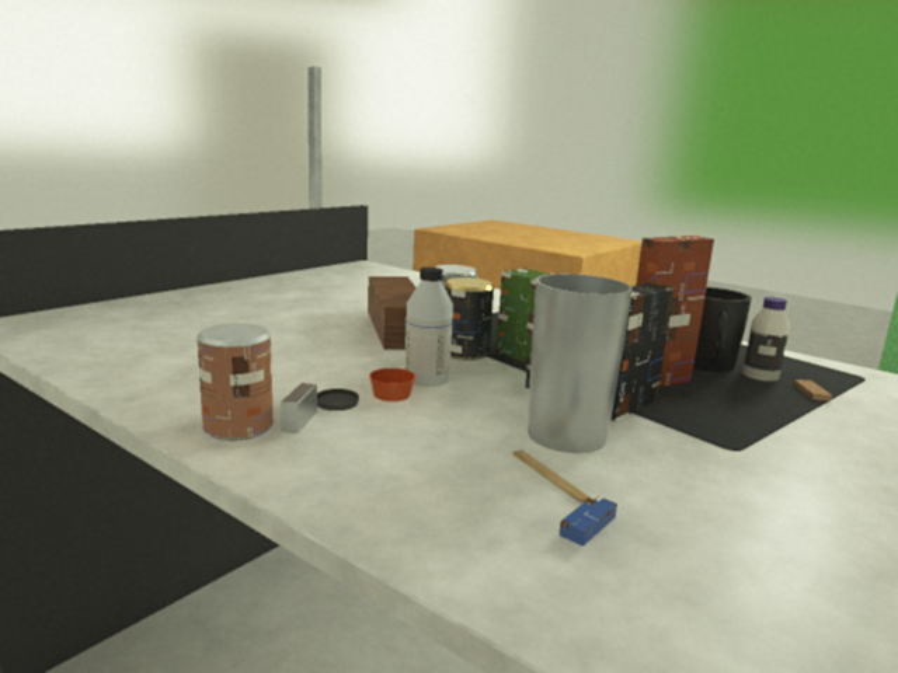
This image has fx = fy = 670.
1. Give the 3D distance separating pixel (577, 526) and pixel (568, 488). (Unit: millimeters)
84 millimetres.
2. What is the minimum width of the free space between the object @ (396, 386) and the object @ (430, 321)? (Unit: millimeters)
17 millimetres.
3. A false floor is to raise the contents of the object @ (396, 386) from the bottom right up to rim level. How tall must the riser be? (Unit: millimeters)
20 millimetres.
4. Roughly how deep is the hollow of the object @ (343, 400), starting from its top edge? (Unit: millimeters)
6 millimetres.
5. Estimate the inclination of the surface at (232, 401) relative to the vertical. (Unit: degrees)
0 deg.
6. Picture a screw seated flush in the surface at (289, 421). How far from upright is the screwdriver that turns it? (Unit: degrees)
90 deg.
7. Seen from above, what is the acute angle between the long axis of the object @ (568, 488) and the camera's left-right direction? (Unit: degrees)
59 deg.
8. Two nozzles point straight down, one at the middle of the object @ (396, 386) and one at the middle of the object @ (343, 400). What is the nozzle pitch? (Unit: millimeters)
73 millimetres.
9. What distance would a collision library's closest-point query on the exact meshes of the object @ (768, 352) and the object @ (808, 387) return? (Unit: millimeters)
24 millimetres.
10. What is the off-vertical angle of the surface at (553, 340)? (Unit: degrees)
2 deg.
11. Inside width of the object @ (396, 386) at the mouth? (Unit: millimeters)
56 millimetres.
